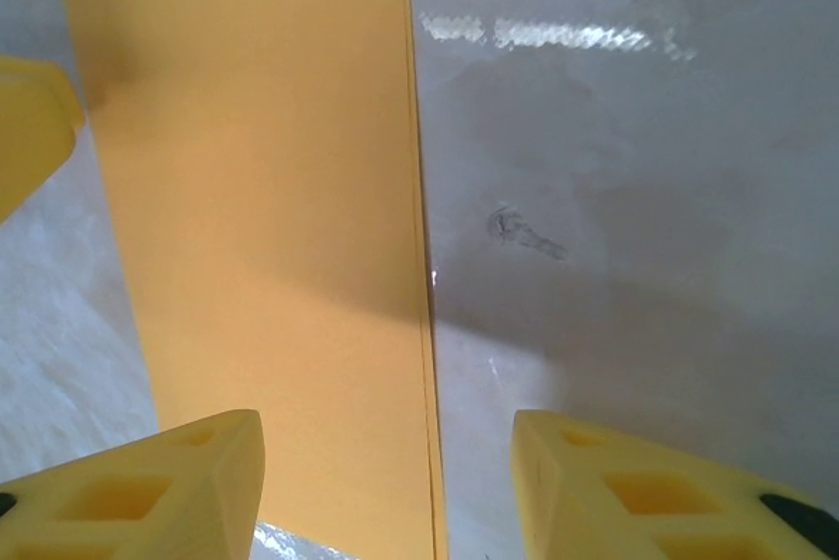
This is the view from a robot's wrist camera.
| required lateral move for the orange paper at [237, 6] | left |
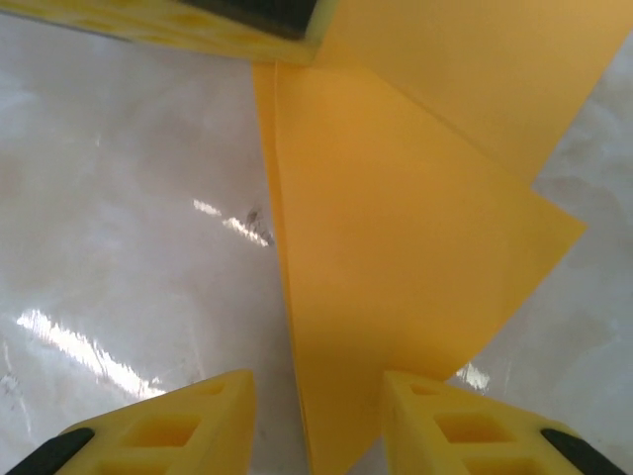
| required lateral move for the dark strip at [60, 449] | left |
